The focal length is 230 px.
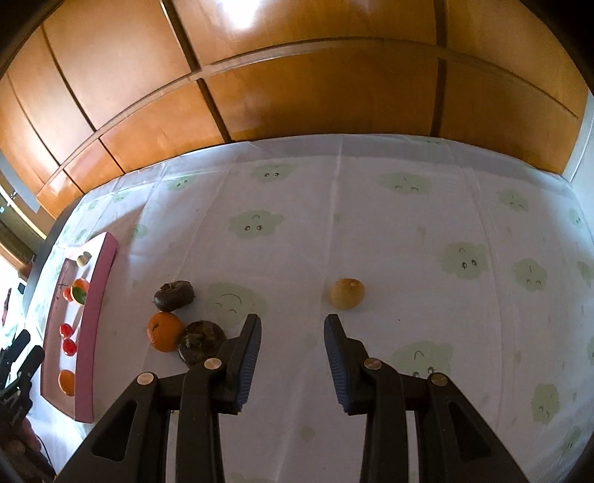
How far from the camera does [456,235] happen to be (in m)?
0.20

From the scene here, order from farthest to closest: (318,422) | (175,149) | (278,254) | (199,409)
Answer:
1. (175,149)
2. (278,254)
3. (318,422)
4. (199,409)

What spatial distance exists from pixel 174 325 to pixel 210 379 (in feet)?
0.47

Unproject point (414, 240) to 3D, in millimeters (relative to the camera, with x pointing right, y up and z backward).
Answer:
(123, 19, -208)

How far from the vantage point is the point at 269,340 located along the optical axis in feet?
0.62

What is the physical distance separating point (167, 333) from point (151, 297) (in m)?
0.08

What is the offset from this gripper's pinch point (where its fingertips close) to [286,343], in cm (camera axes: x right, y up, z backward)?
(-0.6, -3.4, -5.5)

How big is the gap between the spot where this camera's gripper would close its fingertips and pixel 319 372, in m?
0.07

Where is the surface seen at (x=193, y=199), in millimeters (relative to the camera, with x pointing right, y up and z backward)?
(-147, 89, -310)

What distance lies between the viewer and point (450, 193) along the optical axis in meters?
0.23

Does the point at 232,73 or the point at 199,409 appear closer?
the point at 199,409

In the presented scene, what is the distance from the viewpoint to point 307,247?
22.9 cm

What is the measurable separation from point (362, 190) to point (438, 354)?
0.642ft

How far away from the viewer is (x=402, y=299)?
182 mm

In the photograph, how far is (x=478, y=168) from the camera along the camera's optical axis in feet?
0.78

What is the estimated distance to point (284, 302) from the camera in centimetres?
20.4

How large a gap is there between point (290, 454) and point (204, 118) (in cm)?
50.6

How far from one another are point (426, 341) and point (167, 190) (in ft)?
1.40

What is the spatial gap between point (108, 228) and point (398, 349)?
0.51 m

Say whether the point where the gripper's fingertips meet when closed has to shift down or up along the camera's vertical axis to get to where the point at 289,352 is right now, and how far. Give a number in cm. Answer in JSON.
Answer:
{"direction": "down", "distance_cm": 4.1}

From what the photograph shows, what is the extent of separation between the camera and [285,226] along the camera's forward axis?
0.815 feet

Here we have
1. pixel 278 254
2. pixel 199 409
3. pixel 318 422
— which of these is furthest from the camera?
pixel 278 254

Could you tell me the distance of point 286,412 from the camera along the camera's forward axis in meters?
0.15

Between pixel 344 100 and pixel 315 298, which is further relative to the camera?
pixel 344 100

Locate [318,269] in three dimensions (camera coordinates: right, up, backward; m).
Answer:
(0.025, -0.010, -0.214)

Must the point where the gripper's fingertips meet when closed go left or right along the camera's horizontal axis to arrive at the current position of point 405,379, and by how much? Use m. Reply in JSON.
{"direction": "right", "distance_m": 0.041}

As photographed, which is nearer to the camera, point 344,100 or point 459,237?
point 459,237
